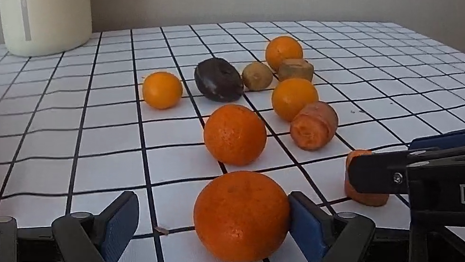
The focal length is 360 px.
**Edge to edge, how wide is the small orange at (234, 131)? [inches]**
approx. 1.5 inches

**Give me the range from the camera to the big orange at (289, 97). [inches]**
approx. 10.4 inches

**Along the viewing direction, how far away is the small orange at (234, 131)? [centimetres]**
approx. 21.1 centimetres

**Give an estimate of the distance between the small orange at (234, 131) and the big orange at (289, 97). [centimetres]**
approx. 7.3 centimetres

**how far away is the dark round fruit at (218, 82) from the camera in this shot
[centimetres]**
approx. 29.6 centimetres

